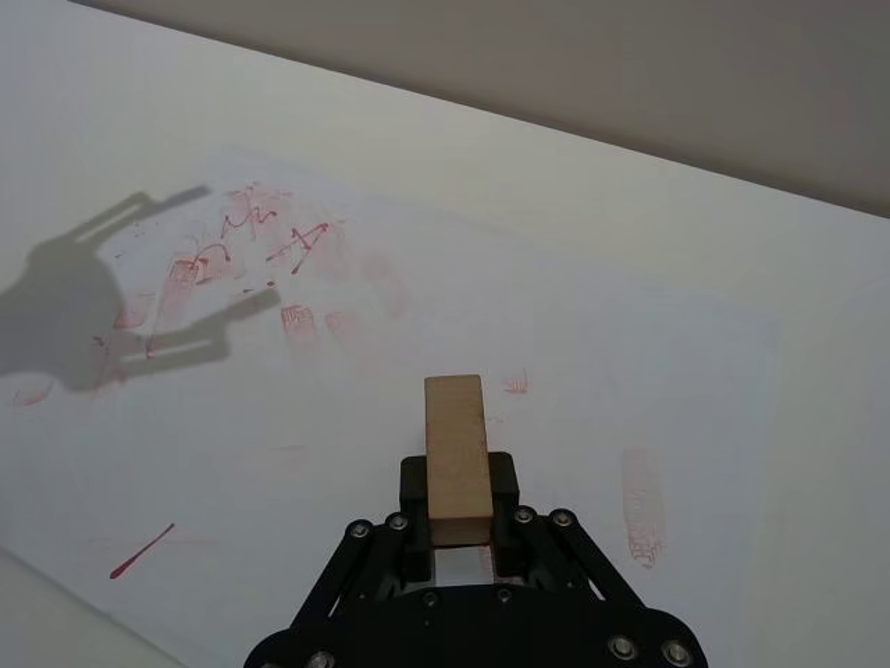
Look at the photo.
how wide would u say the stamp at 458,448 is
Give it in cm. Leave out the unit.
1.8
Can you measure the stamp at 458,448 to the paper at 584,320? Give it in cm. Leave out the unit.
8.6
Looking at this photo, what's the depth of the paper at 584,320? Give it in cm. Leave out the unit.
21.6
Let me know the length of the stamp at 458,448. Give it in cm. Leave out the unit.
5.0
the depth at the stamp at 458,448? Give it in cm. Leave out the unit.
15.9
